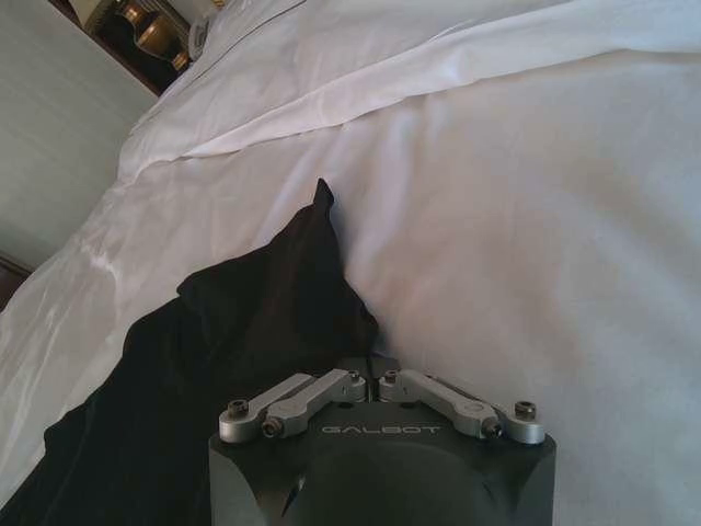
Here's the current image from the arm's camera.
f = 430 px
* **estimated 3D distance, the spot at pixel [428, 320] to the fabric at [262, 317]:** 12.1 cm
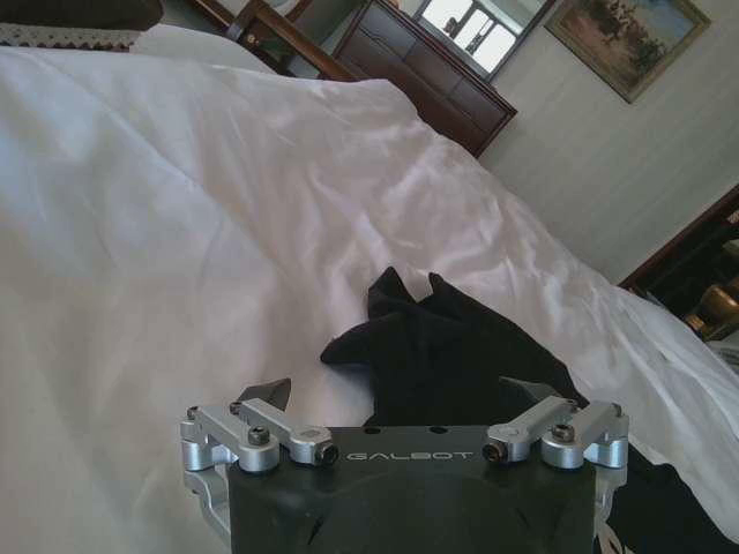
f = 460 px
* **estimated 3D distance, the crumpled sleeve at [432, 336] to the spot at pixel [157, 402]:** 20.9 cm
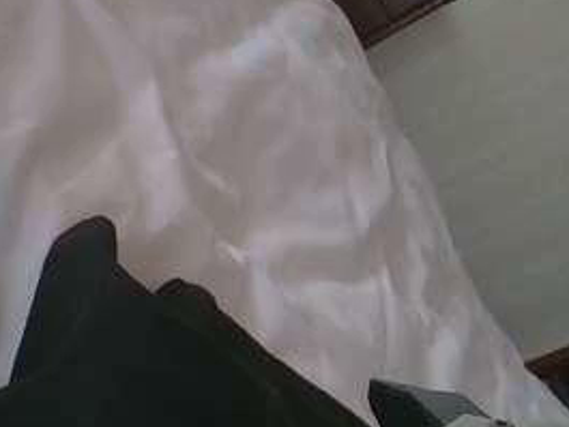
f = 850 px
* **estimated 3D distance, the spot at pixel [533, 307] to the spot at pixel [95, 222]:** 361.5 cm
